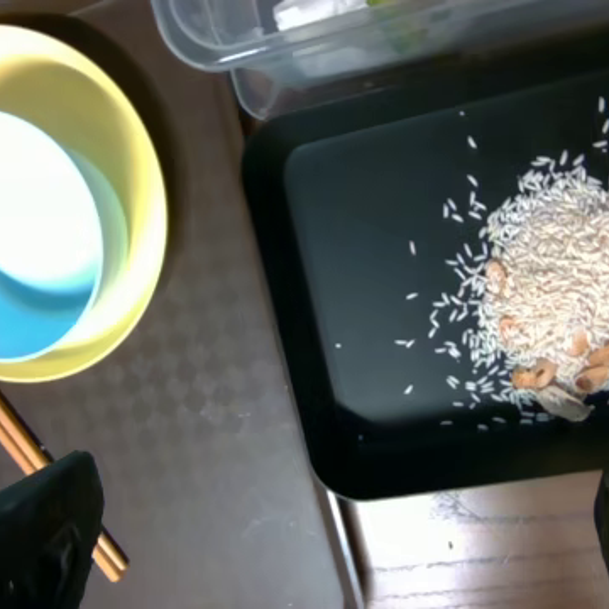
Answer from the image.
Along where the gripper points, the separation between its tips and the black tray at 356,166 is 20.9 cm.
